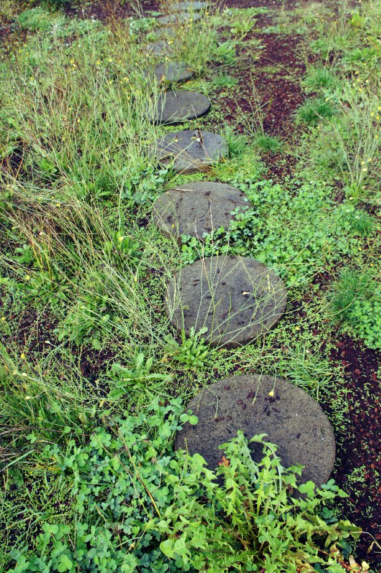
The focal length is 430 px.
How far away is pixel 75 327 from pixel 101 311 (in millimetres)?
170

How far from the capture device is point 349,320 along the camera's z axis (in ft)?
7.67

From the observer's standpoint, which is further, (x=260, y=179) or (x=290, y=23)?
(x=290, y=23)

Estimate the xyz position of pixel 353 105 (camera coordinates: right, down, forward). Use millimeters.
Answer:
(1301, -1452, 3422)

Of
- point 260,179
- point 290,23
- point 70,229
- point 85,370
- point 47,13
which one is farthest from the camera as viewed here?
point 47,13

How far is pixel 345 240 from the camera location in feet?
9.13

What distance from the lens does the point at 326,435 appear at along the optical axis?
1.86 m

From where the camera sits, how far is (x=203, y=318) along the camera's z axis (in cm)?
235

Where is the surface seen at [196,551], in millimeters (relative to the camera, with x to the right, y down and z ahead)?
(21, 935, 1514)

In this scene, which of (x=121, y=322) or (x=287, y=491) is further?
(x=121, y=322)

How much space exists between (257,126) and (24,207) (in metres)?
2.14

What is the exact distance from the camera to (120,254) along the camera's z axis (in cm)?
269

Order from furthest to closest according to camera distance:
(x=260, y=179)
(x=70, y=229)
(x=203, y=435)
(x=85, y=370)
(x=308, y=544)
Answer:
(x=260, y=179) → (x=70, y=229) → (x=85, y=370) → (x=203, y=435) → (x=308, y=544)

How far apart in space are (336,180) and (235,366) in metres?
1.77

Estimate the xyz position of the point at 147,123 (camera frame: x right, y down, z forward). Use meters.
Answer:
(-0.37, -1.41, 3.69)

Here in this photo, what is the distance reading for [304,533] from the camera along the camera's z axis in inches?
65.0

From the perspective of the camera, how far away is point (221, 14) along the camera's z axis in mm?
5506

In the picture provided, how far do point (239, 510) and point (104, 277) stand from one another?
150 cm

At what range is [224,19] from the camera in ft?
17.8

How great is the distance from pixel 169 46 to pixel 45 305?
142 inches

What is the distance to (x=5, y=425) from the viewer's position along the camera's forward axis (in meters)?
2.03

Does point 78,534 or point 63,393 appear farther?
point 63,393

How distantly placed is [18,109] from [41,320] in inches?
76.1
